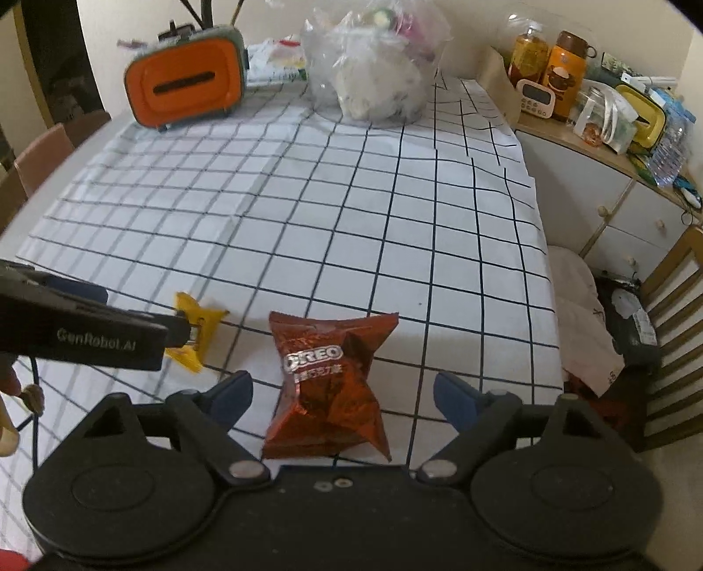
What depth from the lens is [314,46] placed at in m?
0.37

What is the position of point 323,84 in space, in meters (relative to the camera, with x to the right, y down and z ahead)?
(-0.030, -0.313, 0.404)

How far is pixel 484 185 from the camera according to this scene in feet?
1.17

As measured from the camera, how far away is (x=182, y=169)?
1.198 ft

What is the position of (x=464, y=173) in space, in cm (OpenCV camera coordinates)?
(14.9, -15.6, 36.8)

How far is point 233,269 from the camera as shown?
0.28 meters

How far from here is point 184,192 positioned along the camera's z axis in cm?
33.9

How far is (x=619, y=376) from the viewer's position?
52.4cm

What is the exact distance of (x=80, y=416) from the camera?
7.57 inches

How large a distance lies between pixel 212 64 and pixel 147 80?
0.10m

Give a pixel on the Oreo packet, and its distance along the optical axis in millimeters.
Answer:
(333,374), 175 millimeters

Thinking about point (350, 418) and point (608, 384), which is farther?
point (608, 384)

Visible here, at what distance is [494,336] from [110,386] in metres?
0.32

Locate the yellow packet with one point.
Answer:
(197,325)

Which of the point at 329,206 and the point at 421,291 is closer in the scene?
the point at 421,291

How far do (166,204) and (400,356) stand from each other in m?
0.30

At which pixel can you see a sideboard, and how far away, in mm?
(584, 185), 480 mm

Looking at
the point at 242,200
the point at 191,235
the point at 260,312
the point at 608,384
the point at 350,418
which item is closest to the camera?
the point at 350,418

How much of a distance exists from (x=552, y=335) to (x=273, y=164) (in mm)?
353

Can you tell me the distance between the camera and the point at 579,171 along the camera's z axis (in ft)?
1.52
